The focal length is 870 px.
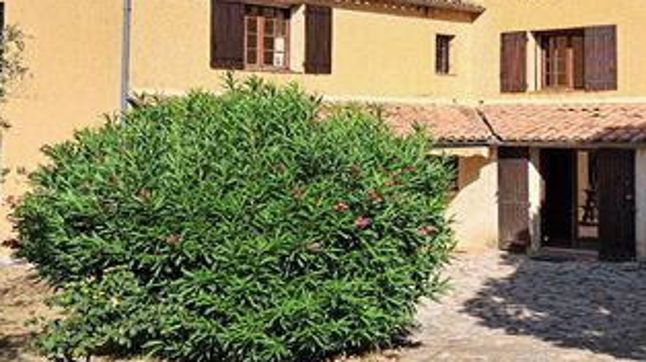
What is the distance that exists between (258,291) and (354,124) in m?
2.28

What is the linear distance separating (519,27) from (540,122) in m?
2.37

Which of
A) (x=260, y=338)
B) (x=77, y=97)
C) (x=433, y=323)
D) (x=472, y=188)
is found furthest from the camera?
(x=472, y=188)

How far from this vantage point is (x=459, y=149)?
18337mm

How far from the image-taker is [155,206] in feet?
31.2

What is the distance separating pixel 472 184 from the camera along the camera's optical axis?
769 inches

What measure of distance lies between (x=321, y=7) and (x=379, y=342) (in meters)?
8.95

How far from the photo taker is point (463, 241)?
63.8ft

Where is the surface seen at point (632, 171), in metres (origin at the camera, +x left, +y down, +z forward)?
(-6.35, -0.18, 17.42)

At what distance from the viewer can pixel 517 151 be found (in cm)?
1900

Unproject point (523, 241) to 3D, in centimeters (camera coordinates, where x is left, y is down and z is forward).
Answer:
(-442, 132, 1899)

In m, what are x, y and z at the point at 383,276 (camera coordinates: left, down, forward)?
(-0.70, 1.07, 9.97)

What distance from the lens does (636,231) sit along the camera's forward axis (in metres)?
17.5

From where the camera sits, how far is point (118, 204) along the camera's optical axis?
9.68m

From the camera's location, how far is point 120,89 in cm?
1538

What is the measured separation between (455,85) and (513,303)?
27.2 ft

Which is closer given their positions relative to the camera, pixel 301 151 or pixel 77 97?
pixel 301 151

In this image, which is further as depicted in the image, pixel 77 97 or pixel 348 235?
pixel 77 97

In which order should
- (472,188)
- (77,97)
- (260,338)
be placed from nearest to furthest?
(260,338) < (77,97) < (472,188)

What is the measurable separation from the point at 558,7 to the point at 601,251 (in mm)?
5475

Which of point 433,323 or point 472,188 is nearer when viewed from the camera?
point 433,323

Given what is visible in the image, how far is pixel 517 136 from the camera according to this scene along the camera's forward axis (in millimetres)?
18510

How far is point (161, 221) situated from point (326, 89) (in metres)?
8.58
